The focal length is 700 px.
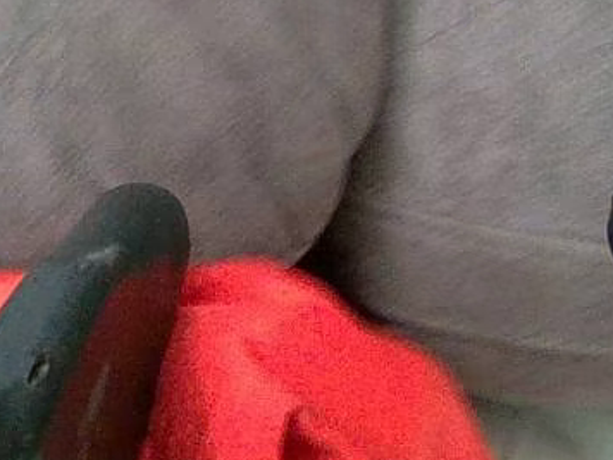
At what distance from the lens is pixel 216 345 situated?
8.7 cm

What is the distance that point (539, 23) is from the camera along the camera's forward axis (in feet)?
0.541

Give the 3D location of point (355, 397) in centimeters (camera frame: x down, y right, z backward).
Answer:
(2.1, 0.6, -9.2)

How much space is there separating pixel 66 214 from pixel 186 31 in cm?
4.4

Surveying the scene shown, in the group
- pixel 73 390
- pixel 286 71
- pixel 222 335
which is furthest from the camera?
pixel 286 71

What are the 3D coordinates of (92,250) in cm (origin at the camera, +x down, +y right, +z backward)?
(0.2, -2.3, -7.6)

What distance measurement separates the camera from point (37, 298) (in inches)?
2.68

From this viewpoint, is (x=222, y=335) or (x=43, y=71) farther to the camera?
(x=43, y=71)

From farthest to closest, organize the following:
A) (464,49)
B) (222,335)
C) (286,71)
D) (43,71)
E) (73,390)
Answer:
1. (464,49)
2. (286,71)
3. (43,71)
4. (222,335)
5. (73,390)

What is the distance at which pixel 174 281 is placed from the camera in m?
0.093

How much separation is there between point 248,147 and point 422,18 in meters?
0.068

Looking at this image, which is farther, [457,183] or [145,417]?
[457,183]

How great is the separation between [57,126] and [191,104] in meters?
0.027

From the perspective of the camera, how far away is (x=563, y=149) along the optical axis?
0.164 m

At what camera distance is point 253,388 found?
3.12 inches

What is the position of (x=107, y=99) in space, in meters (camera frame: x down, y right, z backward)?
(-0.026, -0.039, -0.133)

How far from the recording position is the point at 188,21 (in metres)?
0.139

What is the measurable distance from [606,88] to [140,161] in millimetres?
106

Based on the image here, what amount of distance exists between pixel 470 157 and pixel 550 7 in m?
0.041

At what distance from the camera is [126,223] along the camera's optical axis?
0.083 metres

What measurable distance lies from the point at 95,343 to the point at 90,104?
0.076 m

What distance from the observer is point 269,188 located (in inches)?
6.16

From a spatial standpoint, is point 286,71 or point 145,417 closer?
point 145,417
